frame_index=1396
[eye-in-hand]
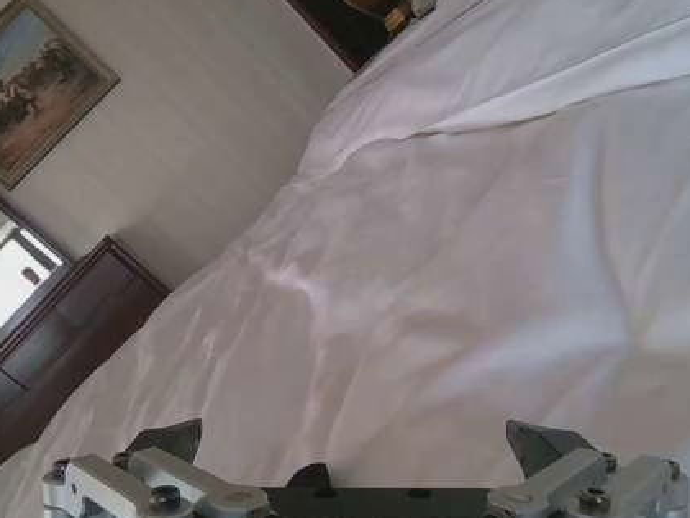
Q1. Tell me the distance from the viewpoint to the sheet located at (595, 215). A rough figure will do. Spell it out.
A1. Three hundred thirty-six millimetres

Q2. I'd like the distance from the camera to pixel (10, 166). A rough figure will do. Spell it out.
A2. Three thousand one hundred sixty millimetres

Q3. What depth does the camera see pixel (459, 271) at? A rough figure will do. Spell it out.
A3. Four hundred three millimetres

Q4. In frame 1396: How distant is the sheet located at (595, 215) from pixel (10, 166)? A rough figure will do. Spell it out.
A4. Three thousand three hundred seventy-six millimetres

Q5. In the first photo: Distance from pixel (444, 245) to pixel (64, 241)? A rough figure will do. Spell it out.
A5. Three thousand one hundred ninety-two millimetres

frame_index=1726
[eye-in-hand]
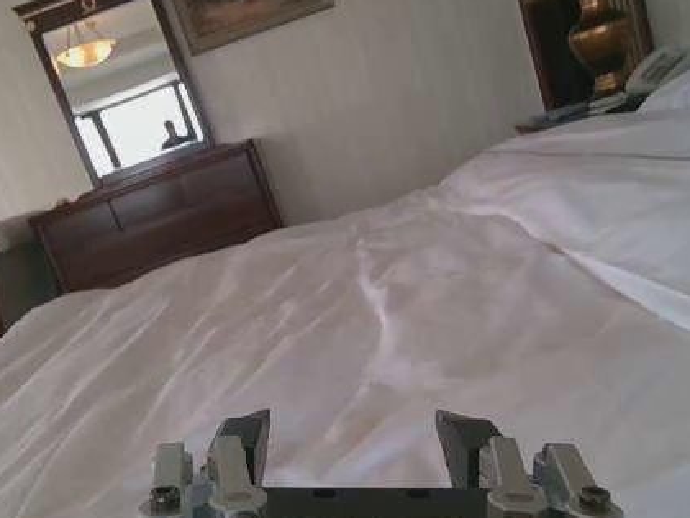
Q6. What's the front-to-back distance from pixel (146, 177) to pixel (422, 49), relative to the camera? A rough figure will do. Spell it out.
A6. Four hundred fifty-eight millimetres

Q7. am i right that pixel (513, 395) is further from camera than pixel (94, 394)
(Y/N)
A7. N

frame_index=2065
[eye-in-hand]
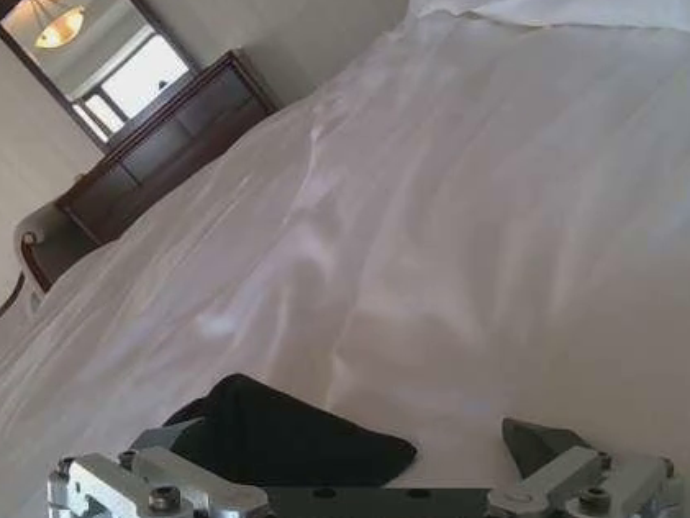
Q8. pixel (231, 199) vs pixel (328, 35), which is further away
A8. Pixel (328, 35)

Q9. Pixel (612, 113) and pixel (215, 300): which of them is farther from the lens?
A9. Pixel (215, 300)

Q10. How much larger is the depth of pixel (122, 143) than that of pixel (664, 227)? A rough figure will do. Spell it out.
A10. Two thousand eight hundred thirty-eight millimetres

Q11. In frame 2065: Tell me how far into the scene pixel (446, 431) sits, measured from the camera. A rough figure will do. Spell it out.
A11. Two hundred thirteen millimetres

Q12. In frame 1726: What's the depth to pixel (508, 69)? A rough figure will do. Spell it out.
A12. Three thousand five hundred forty-nine millimetres

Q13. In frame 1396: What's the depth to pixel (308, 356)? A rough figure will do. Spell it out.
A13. Five hundred thirty millimetres

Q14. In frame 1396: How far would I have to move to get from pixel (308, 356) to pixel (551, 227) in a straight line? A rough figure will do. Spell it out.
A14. Two hundred forty-five millimetres

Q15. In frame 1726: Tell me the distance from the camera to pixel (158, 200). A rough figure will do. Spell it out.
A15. Three thousand sixty-seven millimetres

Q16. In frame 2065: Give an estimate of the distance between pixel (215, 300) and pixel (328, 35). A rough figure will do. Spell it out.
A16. Three thousand one hundred sixty-one millimetres

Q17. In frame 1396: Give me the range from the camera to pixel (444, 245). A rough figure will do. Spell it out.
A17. Four hundred fifty-one millimetres

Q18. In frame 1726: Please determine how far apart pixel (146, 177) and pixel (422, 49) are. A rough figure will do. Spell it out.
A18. One thousand six hundred six millimetres

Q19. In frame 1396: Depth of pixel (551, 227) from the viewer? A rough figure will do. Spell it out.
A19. Three hundred fifty-eight millimetres

